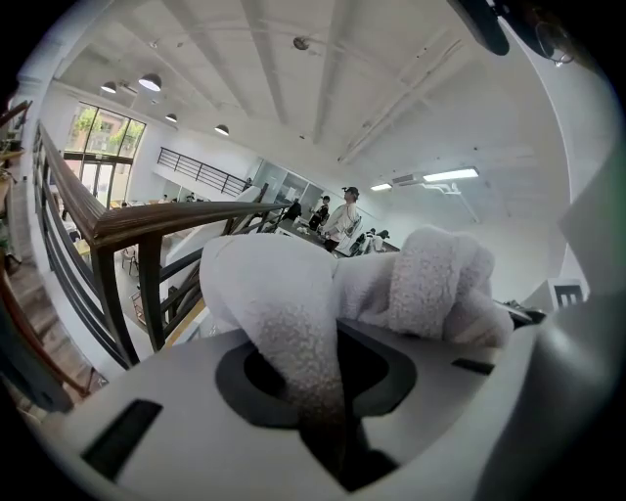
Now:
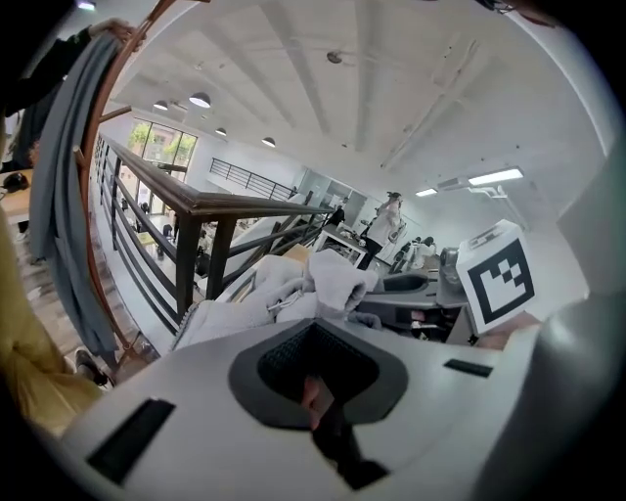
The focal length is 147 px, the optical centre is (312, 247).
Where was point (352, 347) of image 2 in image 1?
on the gripper
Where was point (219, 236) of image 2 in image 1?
[144, 258]
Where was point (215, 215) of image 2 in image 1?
[129, 240]
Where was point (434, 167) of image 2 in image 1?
[390, 163]
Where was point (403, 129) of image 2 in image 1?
[363, 124]
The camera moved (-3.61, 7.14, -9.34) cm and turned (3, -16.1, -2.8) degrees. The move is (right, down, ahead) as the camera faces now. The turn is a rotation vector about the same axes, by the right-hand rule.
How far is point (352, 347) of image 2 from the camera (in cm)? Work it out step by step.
Match in image 1: it moves with the camera, so can't triangulate
Estimated depth ≈ 6.5 cm
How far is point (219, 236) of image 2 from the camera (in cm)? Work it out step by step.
Match in image 1: (144, 258)
Lens distortion: too large to triangulate
Estimated depth ≈ 47.4 cm
